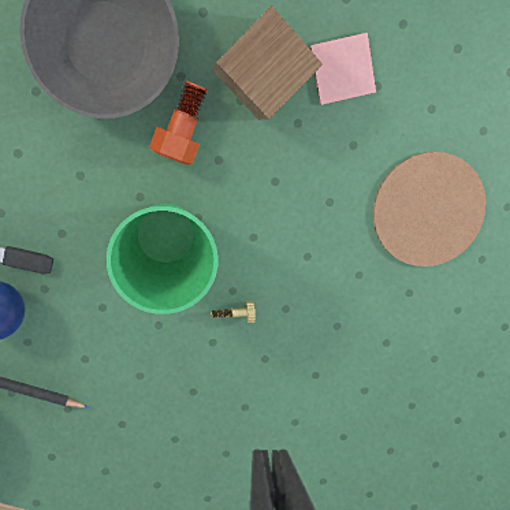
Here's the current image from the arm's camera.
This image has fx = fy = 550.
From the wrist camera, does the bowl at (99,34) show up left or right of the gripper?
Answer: Relative to the gripper, the bowl at (99,34) is on the left.
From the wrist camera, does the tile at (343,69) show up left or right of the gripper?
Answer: Relative to the gripper, the tile at (343,69) is on the right.
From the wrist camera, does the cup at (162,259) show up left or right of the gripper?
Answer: Relative to the gripper, the cup at (162,259) is on the left.
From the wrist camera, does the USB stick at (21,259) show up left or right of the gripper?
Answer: Relative to the gripper, the USB stick at (21,259) is on the left.
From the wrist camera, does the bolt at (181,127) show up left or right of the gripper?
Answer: Relative to the gripper, the bolt at (181,127) is on the left.
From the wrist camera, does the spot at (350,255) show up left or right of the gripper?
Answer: Relative to the gripper, the spot at (350,255) is on the right.
